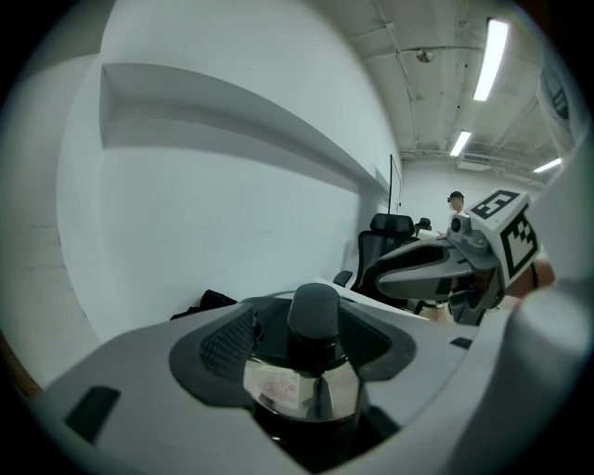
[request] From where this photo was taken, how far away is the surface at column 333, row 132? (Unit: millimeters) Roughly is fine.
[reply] ~570 millimeters
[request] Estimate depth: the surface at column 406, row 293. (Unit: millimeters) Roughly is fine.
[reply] ~112 millimeters
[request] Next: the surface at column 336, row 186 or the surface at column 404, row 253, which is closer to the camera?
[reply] the surface at column 404, row 253
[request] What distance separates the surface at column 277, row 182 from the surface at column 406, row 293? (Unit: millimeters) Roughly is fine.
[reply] ~589 millimeters
